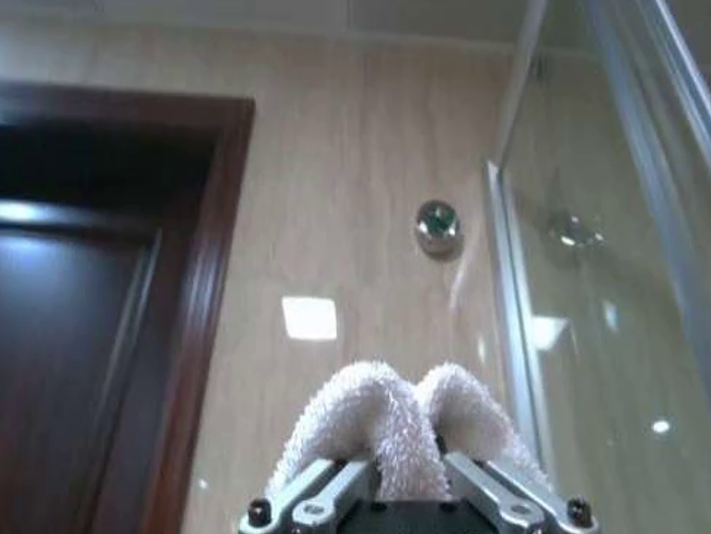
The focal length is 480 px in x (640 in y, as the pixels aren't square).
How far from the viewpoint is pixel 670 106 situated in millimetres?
469

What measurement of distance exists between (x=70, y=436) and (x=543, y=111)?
36.76 inches

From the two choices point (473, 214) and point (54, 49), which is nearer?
point (473, 214)

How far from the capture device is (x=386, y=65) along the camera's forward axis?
118.1 cm

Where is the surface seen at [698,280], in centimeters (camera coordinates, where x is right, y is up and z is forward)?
(30.8, -0.9, 40.9)

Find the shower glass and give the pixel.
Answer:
(635, 373)

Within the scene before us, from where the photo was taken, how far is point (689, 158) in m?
0.439

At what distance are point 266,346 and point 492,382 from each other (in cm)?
39.0

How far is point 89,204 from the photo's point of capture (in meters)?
1.070

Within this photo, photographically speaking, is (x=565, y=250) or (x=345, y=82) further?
(x=345, y=82)

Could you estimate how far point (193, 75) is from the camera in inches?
45.13

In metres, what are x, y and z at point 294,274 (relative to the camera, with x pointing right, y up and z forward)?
(-0.111, -0.010, 0.891)

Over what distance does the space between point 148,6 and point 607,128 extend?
1096mm

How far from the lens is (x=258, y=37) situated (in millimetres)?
1220

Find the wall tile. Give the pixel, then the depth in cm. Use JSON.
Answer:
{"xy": [312, 316], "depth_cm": 85.1}

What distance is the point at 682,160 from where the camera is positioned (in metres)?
0.445

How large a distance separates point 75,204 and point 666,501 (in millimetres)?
1140

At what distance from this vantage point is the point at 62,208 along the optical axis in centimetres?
106.2

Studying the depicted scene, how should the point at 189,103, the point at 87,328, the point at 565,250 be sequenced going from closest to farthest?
the point at 565,250
the point at 87,328
the point at 189,103
